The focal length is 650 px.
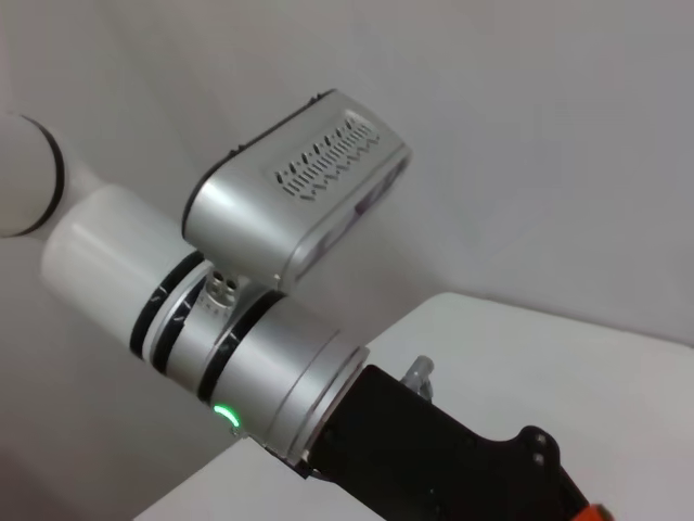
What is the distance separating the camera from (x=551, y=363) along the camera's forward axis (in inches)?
24.65

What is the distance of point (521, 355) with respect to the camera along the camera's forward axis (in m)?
0.662

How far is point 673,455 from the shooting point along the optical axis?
1.554 ft

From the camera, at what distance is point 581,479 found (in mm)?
496

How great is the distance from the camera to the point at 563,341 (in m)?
0.646

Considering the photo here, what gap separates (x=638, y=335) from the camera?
58.8cm

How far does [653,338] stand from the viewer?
577 millimetres

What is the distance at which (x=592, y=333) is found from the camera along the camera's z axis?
63.3 centimetres
